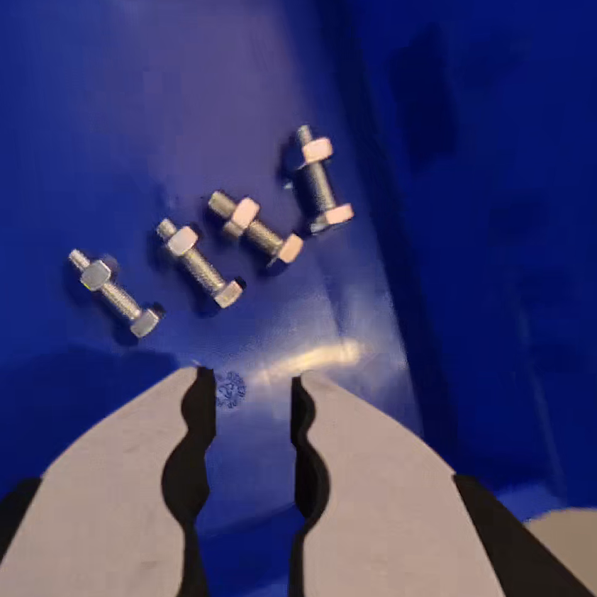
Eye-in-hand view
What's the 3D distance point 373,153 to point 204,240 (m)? Around 0.077 m.
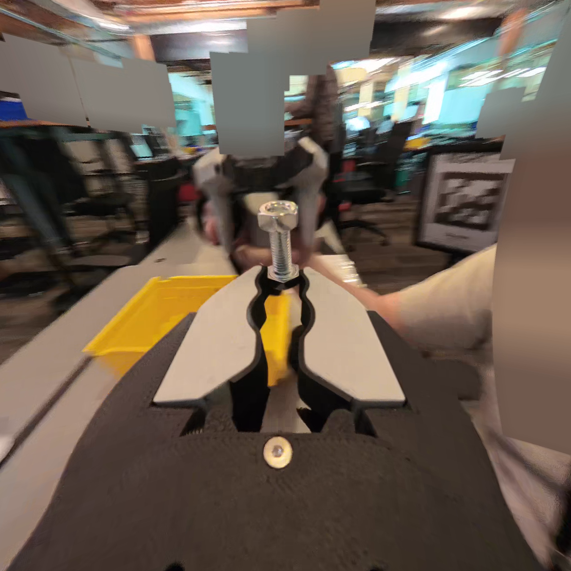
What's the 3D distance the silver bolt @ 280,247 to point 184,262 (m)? Around 0.860 m.
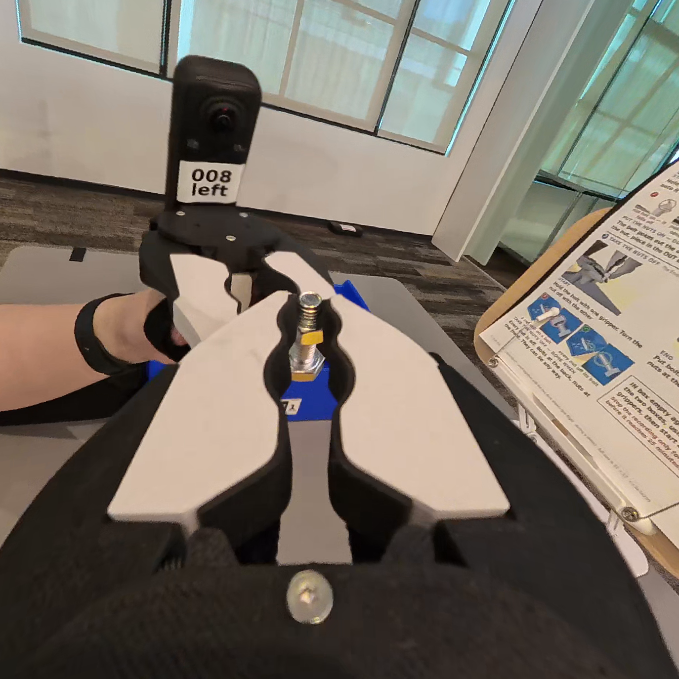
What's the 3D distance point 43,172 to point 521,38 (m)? Around 3.473 m.
